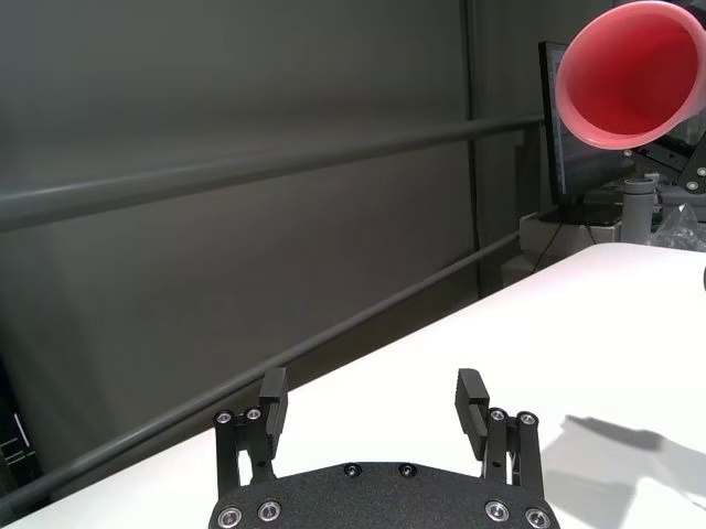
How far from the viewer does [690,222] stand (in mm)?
1029

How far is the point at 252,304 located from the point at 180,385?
0.216 meters

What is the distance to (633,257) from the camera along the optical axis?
0.723 metres

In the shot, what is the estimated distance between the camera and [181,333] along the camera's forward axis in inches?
33.22

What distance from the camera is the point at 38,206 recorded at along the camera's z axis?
0.481 meters

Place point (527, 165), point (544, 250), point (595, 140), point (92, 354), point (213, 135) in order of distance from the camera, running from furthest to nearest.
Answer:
point (527, 165)
point (544, 250)
point (213, 135)
point (92, 354)
point (595, 140)

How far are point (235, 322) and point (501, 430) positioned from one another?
2.762 ft

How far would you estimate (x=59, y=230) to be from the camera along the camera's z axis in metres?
0.681

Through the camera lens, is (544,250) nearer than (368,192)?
No

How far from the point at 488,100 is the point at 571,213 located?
49.9 cm

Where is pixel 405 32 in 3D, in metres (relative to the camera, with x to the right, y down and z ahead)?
(0.151, -0.626, 1.162)

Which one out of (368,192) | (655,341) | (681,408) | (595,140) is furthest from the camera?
(368,192)

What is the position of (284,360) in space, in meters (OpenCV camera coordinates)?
(-0.121, 0.179, 0.798)

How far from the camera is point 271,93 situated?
91.0 centimetres

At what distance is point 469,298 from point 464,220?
0.980 ft

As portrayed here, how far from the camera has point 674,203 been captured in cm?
133.7

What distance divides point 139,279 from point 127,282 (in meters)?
0.021

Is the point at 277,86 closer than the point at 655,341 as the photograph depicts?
No

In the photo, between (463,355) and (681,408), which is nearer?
(681,408)

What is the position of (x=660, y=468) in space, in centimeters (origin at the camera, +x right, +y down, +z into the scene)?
(22.6, 14.9, 31.2)

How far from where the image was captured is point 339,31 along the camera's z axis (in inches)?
39.81

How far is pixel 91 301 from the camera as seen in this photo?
0.727 meters

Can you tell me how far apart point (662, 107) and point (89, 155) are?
75.3 centimetres
